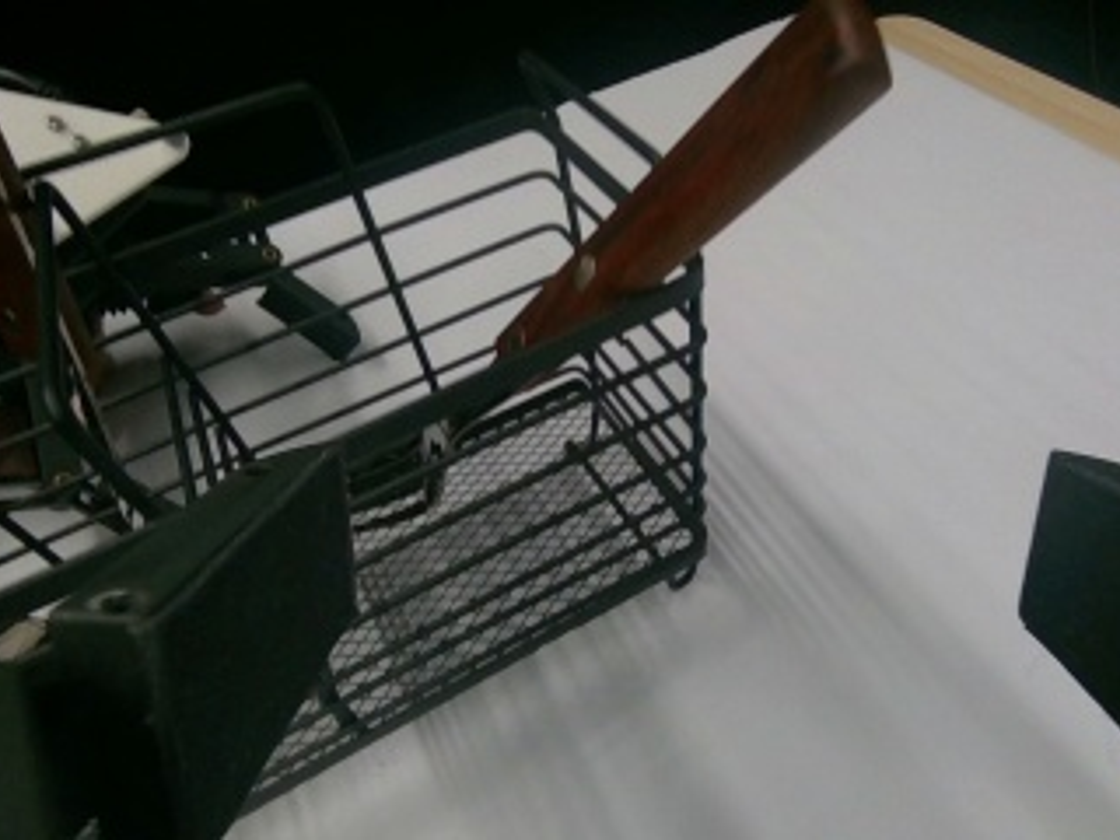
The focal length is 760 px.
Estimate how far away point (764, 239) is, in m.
0.347
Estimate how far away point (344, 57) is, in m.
0.810
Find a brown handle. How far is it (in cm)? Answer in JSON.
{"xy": [817, 78], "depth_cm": 10.1}
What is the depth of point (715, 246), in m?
0.346
